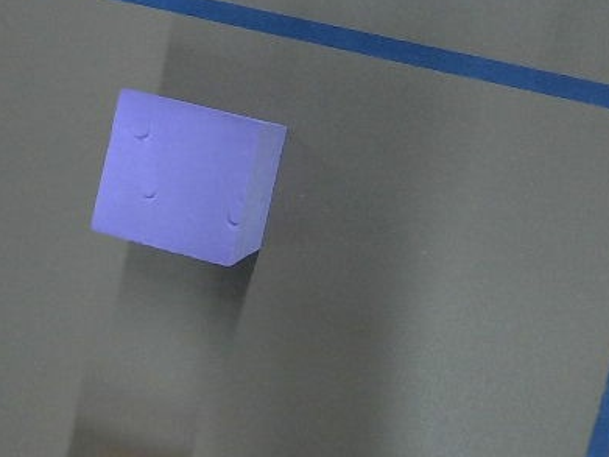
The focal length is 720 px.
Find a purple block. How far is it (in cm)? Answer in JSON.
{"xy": [190, 170], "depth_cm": 29.2}
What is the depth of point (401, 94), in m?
0.336
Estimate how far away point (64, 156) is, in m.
0.364
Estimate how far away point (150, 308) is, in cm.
35.9
